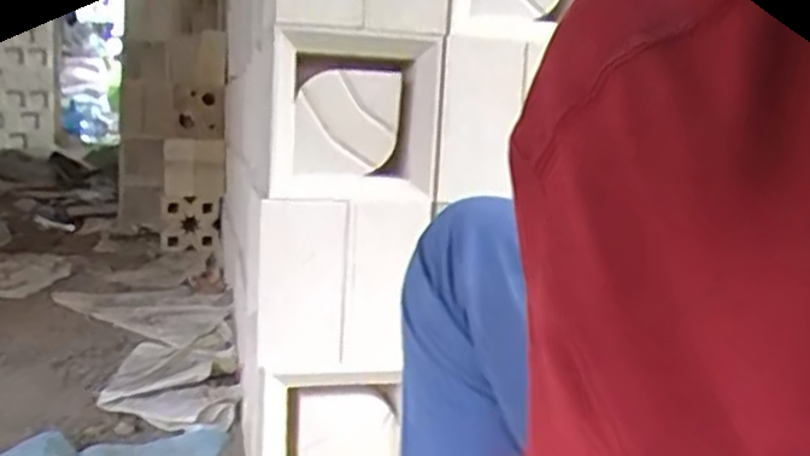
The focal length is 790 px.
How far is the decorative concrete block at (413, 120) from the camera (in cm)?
104.9
